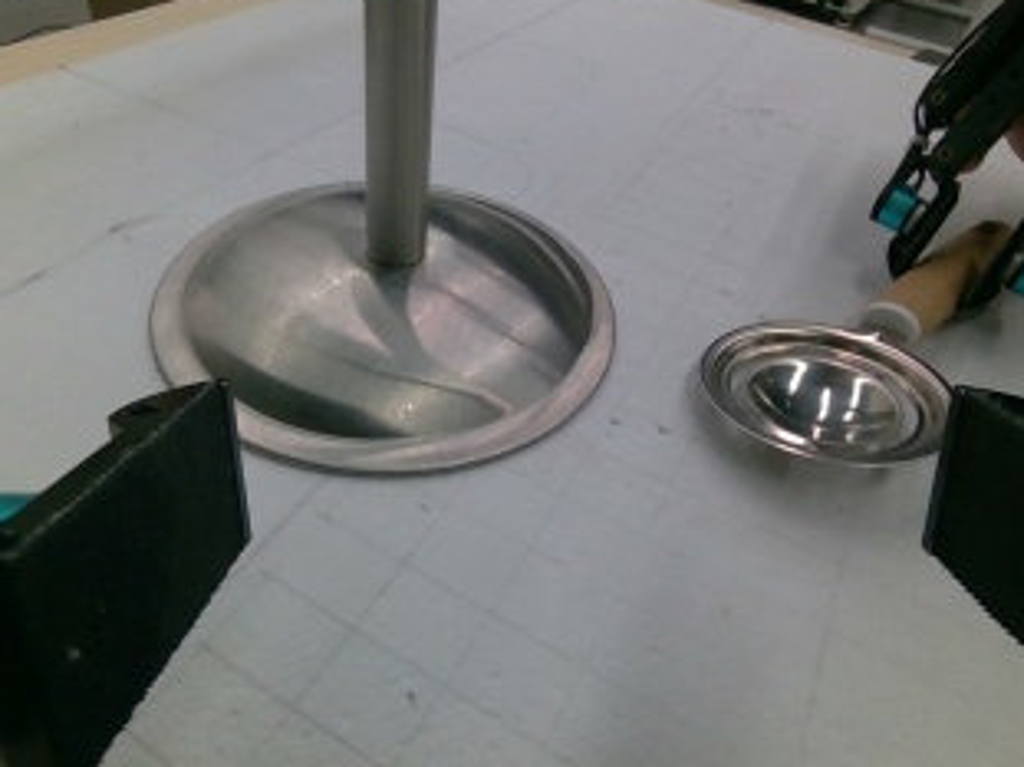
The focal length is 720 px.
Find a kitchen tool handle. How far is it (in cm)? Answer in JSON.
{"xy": [916, 301], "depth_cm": 25.0}
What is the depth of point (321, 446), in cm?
18.7
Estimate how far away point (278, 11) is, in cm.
42.1
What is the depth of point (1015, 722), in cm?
15.8
